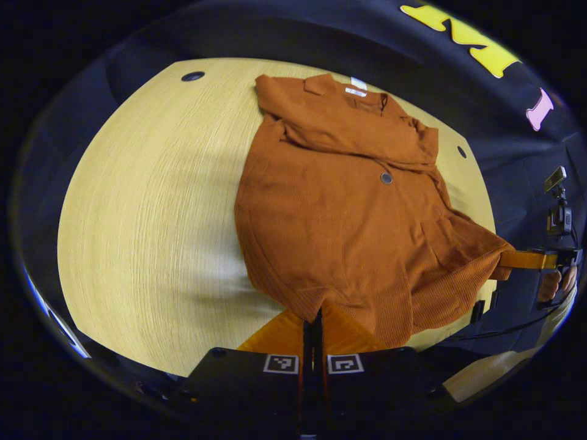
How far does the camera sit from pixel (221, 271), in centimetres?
22.7

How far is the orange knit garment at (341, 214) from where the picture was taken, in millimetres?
270

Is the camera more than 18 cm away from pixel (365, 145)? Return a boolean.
True

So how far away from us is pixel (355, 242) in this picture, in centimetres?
26.1

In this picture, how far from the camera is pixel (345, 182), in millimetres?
289

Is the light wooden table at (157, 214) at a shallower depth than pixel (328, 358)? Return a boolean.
False

